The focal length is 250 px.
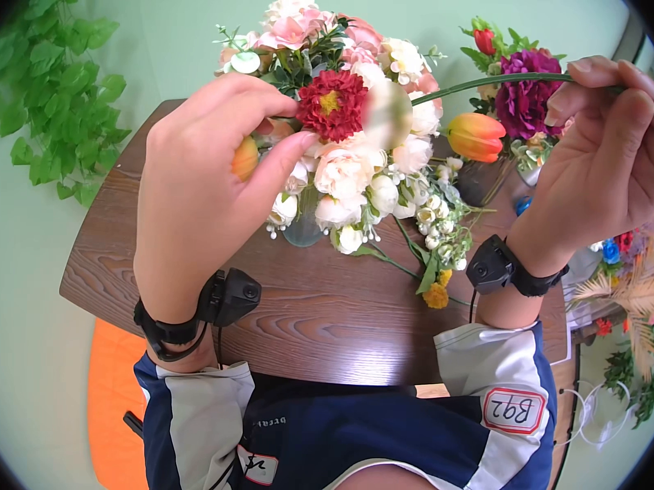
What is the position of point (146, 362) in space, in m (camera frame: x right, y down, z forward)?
(-0.201, 0.133, 0.204)

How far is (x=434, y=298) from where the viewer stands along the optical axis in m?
0.350

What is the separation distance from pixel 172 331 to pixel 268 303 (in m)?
0.212

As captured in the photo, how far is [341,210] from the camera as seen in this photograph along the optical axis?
0.514 ft

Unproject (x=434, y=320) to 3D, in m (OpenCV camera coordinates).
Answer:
(0.177, 0.124, 0.372)

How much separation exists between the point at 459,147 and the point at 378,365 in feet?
1.003

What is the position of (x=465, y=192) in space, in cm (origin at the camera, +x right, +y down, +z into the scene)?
(30.4, -11.4, 48.0)

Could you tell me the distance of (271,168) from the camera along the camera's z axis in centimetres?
12.2

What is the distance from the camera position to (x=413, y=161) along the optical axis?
16.9cm

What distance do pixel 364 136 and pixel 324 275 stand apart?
25.5 centimetres

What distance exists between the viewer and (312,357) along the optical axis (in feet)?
1.079

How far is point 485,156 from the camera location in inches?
6.36

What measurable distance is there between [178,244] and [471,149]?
0.652ft

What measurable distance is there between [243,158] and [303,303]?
26.7cm

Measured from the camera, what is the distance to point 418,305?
1.251ft

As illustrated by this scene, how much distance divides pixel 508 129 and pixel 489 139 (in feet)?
0.548

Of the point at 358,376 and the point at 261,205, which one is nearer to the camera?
the point at 261,205

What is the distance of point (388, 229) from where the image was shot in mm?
432

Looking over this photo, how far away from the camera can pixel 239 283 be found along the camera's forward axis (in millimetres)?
178
